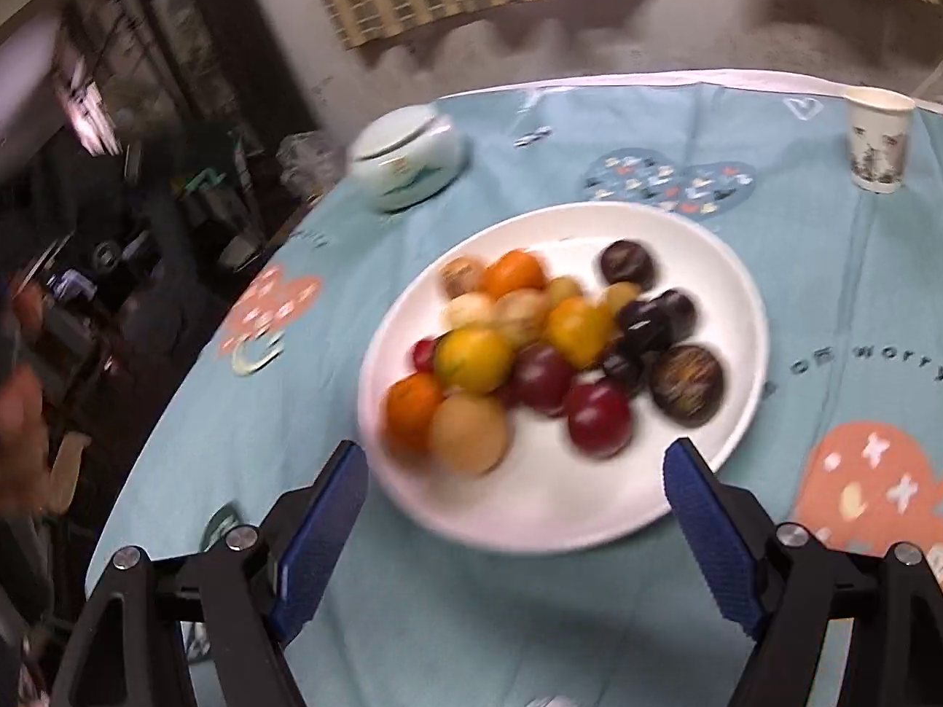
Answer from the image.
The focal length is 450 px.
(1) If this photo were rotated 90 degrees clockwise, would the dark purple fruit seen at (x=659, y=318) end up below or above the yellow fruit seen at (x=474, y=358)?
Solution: below
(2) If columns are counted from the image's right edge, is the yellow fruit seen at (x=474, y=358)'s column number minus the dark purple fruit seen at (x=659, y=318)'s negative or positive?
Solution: positive
